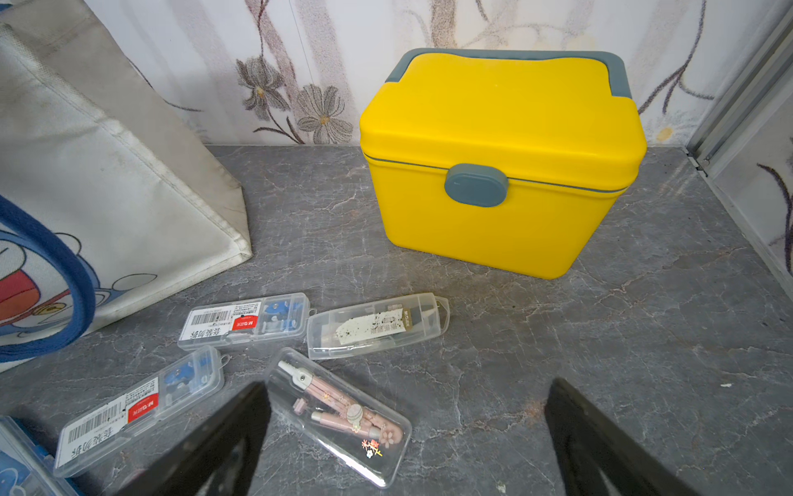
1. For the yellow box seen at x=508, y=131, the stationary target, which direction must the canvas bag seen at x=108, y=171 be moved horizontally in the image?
right
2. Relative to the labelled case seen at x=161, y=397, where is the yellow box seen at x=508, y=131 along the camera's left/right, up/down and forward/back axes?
right by 29 cm; up by 20 cm; back by 4 cm
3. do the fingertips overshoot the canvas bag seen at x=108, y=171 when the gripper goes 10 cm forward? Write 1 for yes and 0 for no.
0
